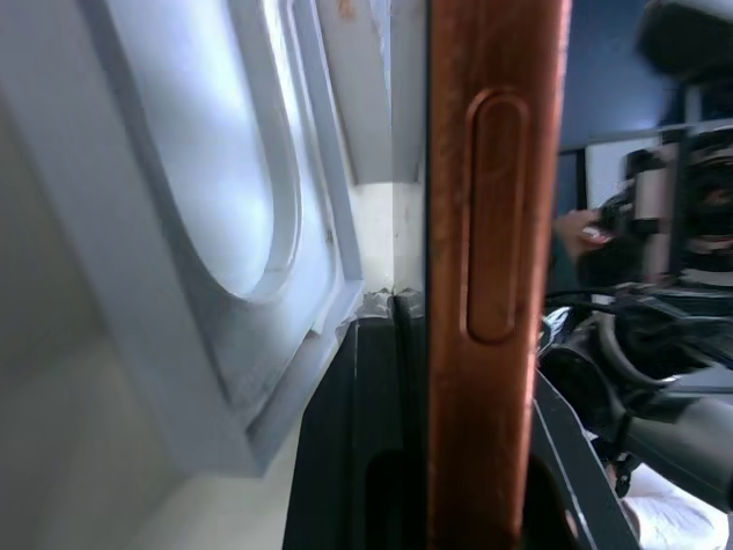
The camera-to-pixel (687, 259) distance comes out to 17.1 cm.
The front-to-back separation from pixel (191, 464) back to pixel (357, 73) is 12.2 cm.
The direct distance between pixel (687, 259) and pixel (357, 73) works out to 16.4 cm.
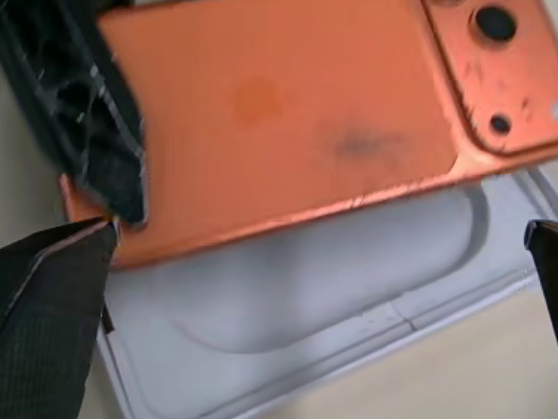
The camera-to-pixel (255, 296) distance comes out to 19.7 cm.
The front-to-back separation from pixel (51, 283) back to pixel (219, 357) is 11.4 cm.
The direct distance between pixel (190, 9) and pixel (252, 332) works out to 10.2 cm.
